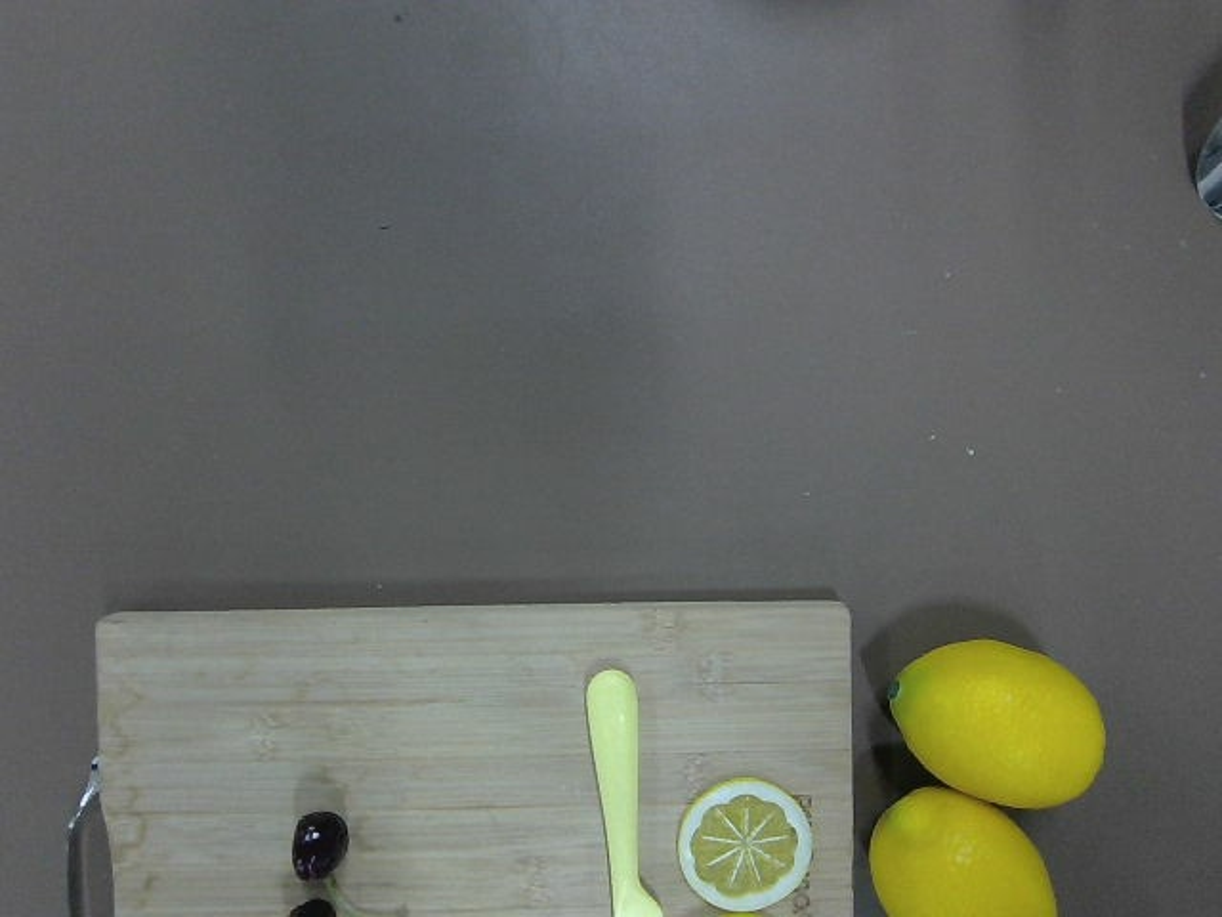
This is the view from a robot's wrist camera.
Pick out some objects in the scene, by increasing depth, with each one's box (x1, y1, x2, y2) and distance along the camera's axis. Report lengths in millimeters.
yellow lemon: [888, 640, 1106, 808]; 359 mm
yellow lemon: [869, 787, 1058, 917]; 366 mm
dark cherry: [292, 812, 349, 881]; 367 mm
light green plastic spoon: [586, 669, 663, 917]; 385 mm
wooden cutting board: [97, 602, 852, 917]; 389 mm
lemon slice: [678, 778, 813, 911]; 391 mm
shiny metal object: [67, 757, 101, 917]; 396 mm

